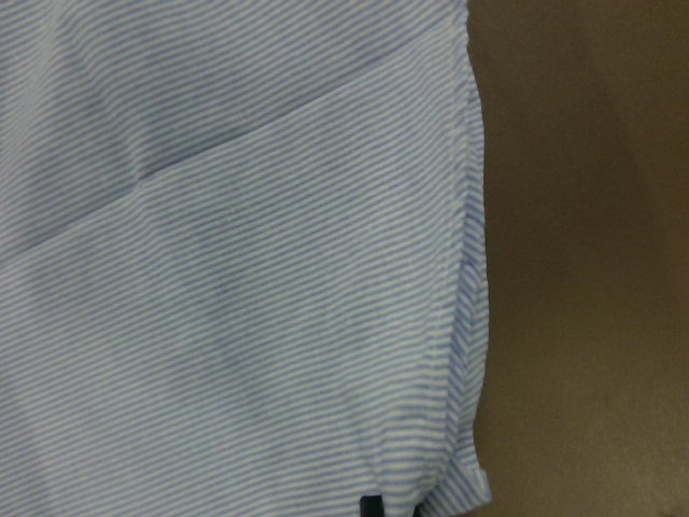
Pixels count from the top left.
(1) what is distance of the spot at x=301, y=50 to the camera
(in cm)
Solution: 19.5 cm
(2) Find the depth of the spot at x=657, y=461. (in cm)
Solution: 18.3 cm
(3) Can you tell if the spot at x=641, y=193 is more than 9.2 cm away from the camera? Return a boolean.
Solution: True
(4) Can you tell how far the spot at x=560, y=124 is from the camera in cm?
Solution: 17.8 cm
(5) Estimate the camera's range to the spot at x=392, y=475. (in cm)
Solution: 15.8 cm
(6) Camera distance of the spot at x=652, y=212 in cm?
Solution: 17.7 cm
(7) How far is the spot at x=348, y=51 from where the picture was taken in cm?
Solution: 19.5 cm
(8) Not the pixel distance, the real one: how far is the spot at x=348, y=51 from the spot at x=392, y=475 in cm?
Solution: 15.5 cm
